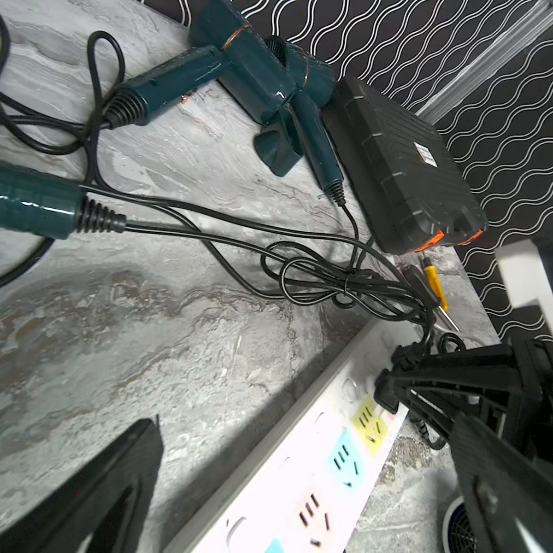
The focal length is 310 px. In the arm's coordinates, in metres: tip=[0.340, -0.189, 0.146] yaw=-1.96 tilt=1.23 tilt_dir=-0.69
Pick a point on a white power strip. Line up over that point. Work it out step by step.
White power strip: at (289, 503)
Going straight down, the gripper lands at: (158, 473)
Gap right in the image ~ 0.070 m
Gap up in the image ~ -0.013 m
Image right, in the arm's axes = (cos(yaw), sin(yaw)) = (cos(-1.96), sin(-1.96)) = (-0.379, -0.925)
Image up, in the arm's axes = (-sin(yaw), cos(yaw)) = (0.925, -0.379)
Move = gap right * image right + gap up * image up = 0.070 * (-0.379, -0.925) + (-0.013) * (0.925, -0.379) = (-0.039, -0.060) m
New position = tip + move = (0.340, -0.189) + (-0.039, -0.060) = (0.301, -0.249) m
Length of the move = sqrt((-0.039)**2 + (-0.060)**2) = 0.072 m
Lined up before the move (within 0.02 m)? 0.072 >= 0.02, so no
